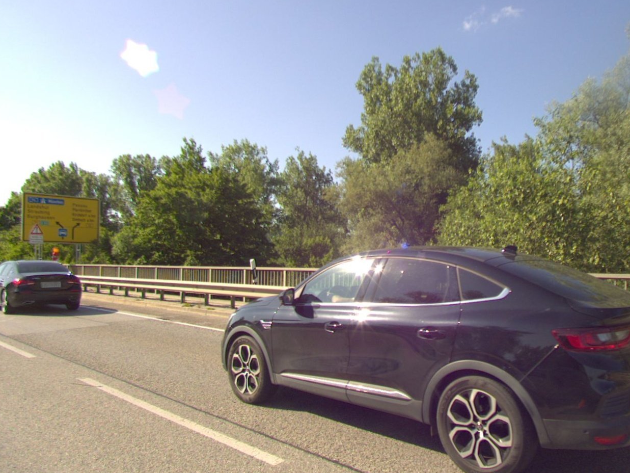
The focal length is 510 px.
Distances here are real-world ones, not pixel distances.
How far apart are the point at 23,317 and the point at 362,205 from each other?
29327 mm

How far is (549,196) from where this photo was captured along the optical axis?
9.78 metres

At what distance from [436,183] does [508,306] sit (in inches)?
1329

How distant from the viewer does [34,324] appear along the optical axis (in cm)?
1224

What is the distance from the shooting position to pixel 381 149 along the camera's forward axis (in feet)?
146

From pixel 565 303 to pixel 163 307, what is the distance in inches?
531

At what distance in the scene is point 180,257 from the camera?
104ft

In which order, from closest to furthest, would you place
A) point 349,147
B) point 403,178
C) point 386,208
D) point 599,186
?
point 599,186 < point 403,178 < point 386,208 < point 349,147

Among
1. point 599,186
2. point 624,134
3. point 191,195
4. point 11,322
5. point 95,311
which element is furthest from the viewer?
point 191,195

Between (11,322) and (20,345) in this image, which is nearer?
(20,345)

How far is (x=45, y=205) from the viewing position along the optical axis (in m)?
30.7

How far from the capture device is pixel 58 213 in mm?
31111

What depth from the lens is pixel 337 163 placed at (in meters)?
41.3

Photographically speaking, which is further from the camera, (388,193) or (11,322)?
(388,193)

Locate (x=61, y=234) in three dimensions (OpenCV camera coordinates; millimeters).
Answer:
(-14357, -121, 31192)

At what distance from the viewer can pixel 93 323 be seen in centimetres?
1235

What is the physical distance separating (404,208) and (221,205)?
13.9 m

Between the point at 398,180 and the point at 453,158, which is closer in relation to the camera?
the point at 398,180

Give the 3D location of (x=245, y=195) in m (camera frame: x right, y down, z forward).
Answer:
(-4.06, -2.37, 31.28)

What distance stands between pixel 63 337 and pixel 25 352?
1.47 meters

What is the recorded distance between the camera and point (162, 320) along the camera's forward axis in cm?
1281

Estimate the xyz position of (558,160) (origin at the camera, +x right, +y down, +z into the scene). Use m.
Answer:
(5.30, -1.61, 10.51)

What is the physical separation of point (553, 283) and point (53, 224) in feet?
106
